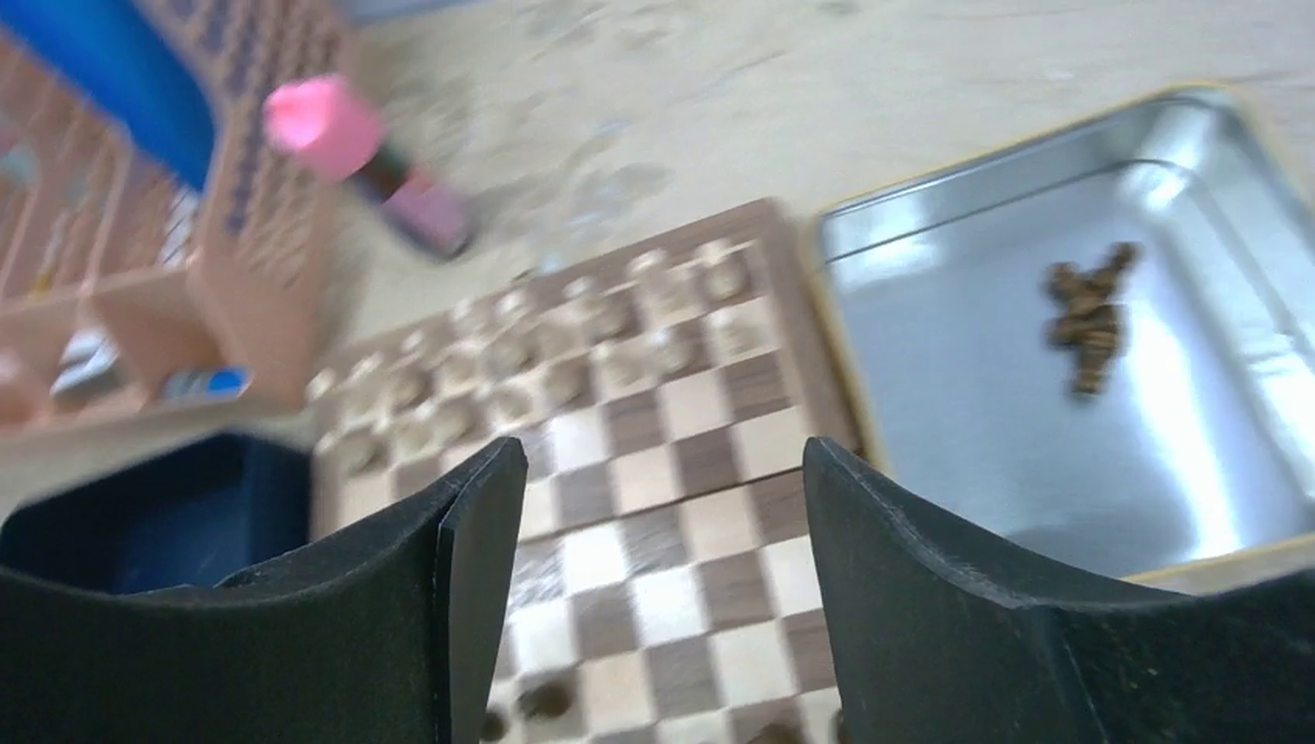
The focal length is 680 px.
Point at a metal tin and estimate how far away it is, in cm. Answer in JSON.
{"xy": [1152, 476], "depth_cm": 27.7}
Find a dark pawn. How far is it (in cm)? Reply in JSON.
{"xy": [545, 701], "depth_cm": 29.3}
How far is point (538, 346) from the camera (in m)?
0.351
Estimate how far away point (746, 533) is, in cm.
29.4
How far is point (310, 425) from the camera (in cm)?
42.0
